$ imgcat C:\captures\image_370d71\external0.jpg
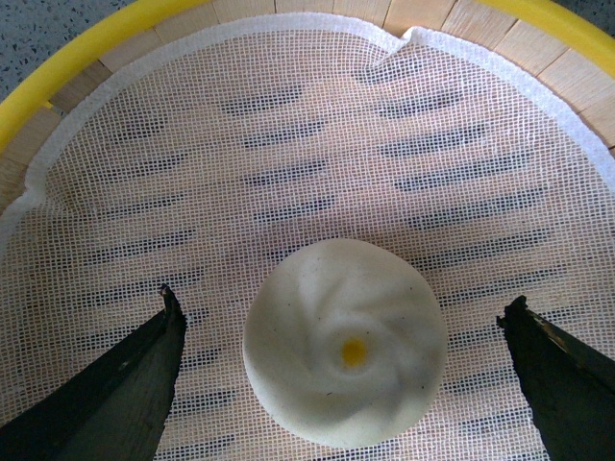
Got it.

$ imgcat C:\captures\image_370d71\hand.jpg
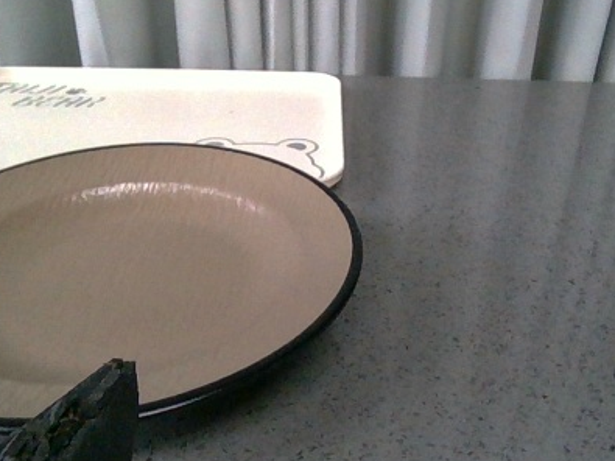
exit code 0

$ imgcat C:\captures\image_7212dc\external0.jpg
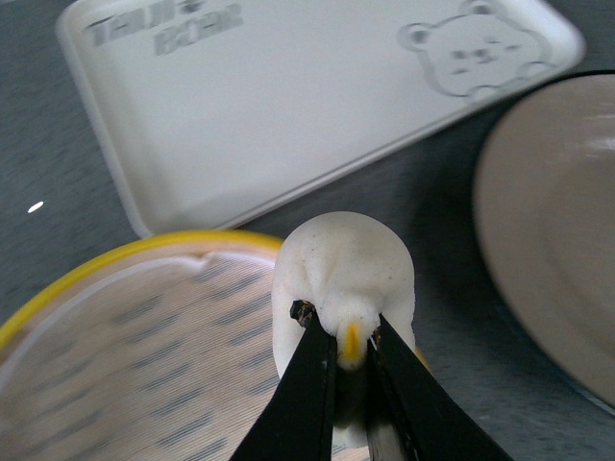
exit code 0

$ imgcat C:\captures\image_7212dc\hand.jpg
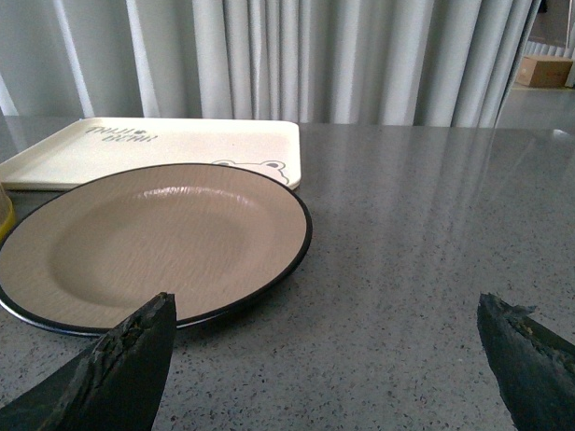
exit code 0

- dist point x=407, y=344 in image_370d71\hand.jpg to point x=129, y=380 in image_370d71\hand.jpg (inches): 8.6
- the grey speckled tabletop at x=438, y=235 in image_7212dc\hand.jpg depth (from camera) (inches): 14.5
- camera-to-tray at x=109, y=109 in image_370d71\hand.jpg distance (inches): 23.7
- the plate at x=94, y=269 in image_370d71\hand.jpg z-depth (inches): 12.7
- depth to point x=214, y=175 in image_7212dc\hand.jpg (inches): 14.4
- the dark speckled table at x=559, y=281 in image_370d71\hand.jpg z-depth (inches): 13.7
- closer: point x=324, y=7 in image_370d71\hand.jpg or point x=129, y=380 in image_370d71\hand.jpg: point x=129, y=380 in image_370d71\hand.jpg
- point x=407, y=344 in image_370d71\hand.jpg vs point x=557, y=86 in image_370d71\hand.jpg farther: point x=557, y=86 in image_370d71\hand.jpg
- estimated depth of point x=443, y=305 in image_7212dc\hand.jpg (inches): 11.0
